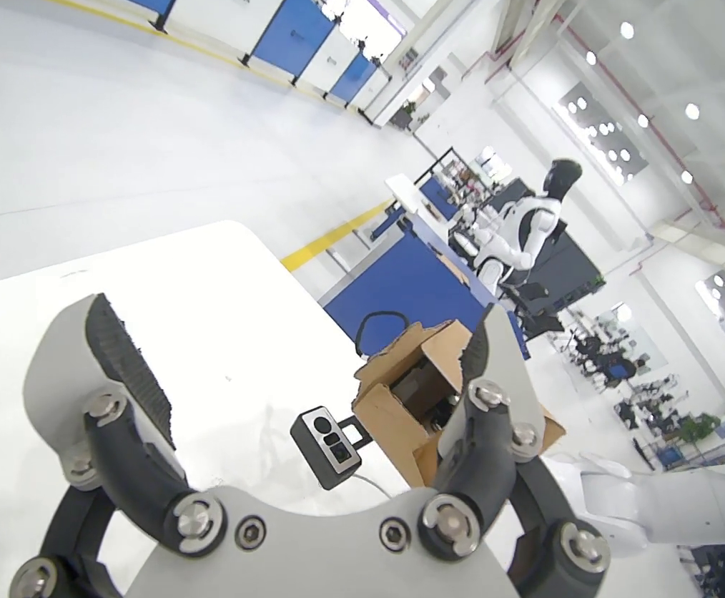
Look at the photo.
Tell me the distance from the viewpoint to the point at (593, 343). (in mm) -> 6180 millimeters
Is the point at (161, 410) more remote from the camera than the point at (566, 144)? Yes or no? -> No
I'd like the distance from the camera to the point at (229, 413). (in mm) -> 415 millimeters
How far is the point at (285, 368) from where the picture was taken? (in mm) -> 534 millimeters
